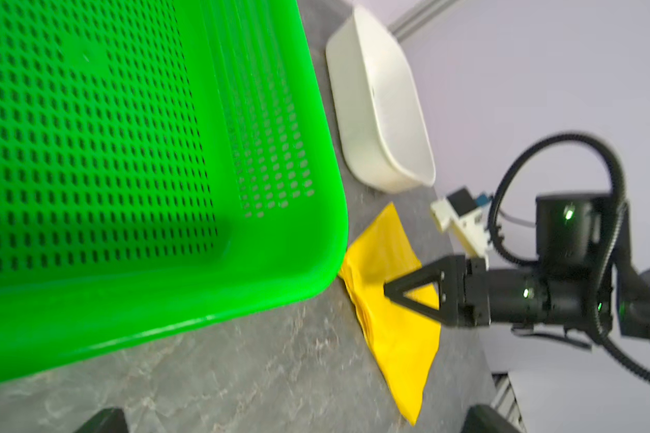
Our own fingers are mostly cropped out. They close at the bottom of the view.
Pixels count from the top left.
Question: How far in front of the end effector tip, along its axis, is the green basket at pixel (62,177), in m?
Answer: ~0.146 m

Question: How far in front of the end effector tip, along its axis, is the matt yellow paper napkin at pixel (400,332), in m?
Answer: ~0.278 m

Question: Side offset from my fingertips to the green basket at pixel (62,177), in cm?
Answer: left 13.7 cm

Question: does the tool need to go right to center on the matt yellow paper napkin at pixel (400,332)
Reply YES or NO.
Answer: YES

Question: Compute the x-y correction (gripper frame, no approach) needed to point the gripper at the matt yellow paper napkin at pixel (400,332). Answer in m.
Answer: right 0.147 m, down 0.219 m

